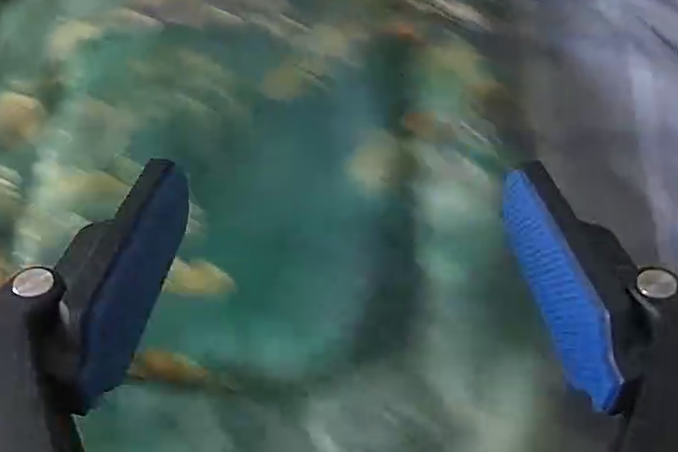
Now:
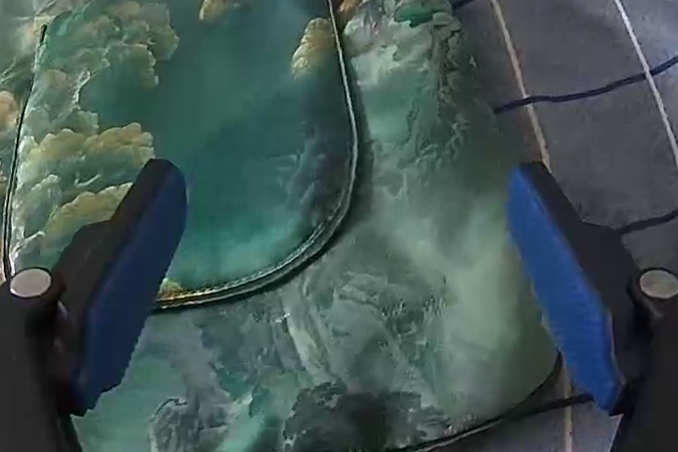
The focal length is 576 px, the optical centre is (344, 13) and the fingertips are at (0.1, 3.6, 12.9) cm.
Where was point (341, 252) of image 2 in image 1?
[381, 379]
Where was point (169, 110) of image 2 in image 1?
[216, 182]
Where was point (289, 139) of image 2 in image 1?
[337, 248]
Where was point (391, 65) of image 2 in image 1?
[454, 204]
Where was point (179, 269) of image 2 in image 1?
[201, 347]
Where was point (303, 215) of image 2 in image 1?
[341, 330]
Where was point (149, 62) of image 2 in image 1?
[203, 125]
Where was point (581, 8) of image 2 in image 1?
[630, 183]
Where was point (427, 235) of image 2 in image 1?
[463, 380]
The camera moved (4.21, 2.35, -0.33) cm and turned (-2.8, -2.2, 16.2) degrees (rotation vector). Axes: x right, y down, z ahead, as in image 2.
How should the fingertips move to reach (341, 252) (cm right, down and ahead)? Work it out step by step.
Match in image 1: (381, 379)
Lens distortion: too large to triangulate
Depth ≈ 14.2 cm
Right of the camera ≈ -0.1 cm
Down from the camera ≈ 6.3 cm
Offset = (right, down, depth) − fingertips = (-0.1, 6.3, 14.2) − (0.1, 3.6, 12.9) = (-0.2, 2.7, 1.3) cm
Would the fingertips close on that exact spot? no
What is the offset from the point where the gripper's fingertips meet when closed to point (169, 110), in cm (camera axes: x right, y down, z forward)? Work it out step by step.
Match in image 1: (216, 182)
Lens distortion: small
Without the rotation = (216, 182) rotated by (2.8, 2.2, -16.2) degrees = (287, 176)
Disparity in x = 287 − 169 = 118 px
Pixels from centre = 287 − 344 = -57 px
Depth = (focal length × move right − pixels from centre × move ahead) / disparity = (576 × 4.21 − (-57) × (-0.33)) / 118 = (2424.96 − 18.81) / 118 = 2406.15 / 118 = 20.4 cm
Right of the camera ≈ -6.4 cm
Down from the camera ≈ 3.5 cm
Offset = (right, down, depth) − fingertips = (-6.4, 3.5, 20.4) − (0.1, 3.6, 12.9) = (-6.5, -0.1, 7.5) cm
Would the fingertips close on that exact spot? no
